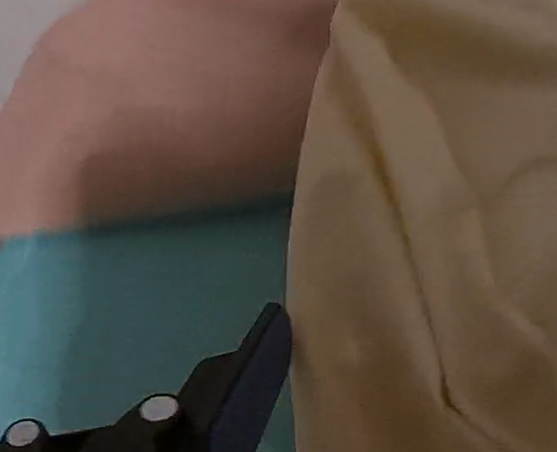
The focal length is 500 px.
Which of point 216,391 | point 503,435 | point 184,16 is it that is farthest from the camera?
point 184,16

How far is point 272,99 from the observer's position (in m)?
0.22

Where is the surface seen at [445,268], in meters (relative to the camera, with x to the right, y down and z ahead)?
(0.051, 0.013, 0.148)

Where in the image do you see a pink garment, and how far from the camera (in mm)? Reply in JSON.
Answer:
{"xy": [162, 77], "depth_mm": 243}

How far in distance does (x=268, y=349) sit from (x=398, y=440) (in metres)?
0.06

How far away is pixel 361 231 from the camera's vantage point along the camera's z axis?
15.6 centimetres

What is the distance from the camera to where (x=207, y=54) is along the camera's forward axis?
0.794 ft

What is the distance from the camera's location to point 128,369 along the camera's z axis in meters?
0.20

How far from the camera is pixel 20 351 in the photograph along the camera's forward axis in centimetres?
21.7

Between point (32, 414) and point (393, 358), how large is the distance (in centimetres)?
16.6

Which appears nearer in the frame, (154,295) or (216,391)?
(216,391)

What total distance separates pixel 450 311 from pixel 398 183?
1.77 inches

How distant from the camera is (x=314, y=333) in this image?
0.15 metres

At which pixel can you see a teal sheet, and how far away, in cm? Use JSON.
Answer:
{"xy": [123, 314], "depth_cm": 21.9}

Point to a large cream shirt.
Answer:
(548,191)

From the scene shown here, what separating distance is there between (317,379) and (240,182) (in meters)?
0.12

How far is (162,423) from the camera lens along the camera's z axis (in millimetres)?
79

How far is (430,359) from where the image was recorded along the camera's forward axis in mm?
137

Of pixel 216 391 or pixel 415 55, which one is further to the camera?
pixel 415 55

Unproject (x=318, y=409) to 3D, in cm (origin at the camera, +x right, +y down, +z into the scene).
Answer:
(0.9, 5.3, 13.8)
